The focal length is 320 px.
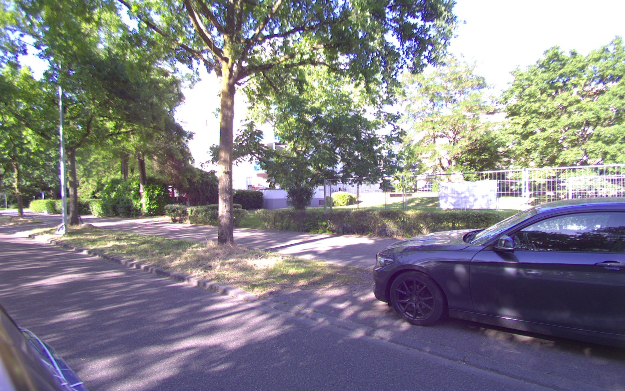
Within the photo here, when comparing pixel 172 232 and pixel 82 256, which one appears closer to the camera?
pixel 82 256

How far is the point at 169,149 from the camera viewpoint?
2186 cm

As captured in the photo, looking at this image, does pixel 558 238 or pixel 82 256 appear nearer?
pixel 558 238

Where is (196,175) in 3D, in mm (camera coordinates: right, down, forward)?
(-7832, -1321, 22895)

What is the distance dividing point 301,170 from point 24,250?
10.3 metres

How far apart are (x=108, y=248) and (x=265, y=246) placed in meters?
4.94

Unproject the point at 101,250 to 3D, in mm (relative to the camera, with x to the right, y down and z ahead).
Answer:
(-6107, 1601, 9628)

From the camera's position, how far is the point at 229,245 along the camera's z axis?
7.86m

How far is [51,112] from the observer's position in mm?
15575

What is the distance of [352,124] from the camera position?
16.5 metres

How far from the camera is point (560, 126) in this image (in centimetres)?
1885

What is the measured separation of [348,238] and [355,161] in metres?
7.40

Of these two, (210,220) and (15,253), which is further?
(210,220)

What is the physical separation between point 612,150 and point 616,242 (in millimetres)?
18920

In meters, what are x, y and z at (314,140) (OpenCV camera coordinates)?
(0.30, -2.44, 15.14)

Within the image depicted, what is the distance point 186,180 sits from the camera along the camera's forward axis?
2379 cm

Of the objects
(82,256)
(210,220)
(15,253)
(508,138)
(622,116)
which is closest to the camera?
(82,256)

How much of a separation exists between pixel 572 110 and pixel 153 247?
2610 cm

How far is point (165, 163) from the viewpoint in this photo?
79.7 feet

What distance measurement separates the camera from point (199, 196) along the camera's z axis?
2558 cm

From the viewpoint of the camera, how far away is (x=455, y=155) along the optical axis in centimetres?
2686

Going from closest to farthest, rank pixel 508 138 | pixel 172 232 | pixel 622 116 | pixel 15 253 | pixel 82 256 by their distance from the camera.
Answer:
pixel 82 256, pixel 15 253, pixel 172 232, pixel 622 116, pixel 508 138

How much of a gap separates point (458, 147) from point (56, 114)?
2525 cm
